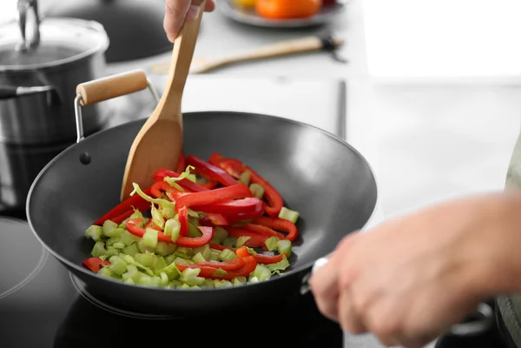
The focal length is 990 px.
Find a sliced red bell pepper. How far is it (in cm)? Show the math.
Location: (168, 238)
Opposite edges: (127, 228), (210, 240)
Size in pixels = √((210 - 127)² + (240 - 228)²) = 84 px
Real size ≈ 7.3 cm
Depth = focal length · real size / size in pixels = 990 · 7.3 / 84 = 86.0 cm
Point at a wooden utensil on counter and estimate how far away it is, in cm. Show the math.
Location: (254, 55)
Opposite edges: (152, 72), (343, 39)
Size in pixels = √((343 - 152)² + (72 - 39)²) = 194 px
Real size ≈ 25.8 cm
Depth = focal length · real size / size in pixels = 990 · 25.8 / 194 = 131.7 cm
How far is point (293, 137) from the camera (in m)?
1.000
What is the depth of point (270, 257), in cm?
87.2
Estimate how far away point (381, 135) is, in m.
1.195
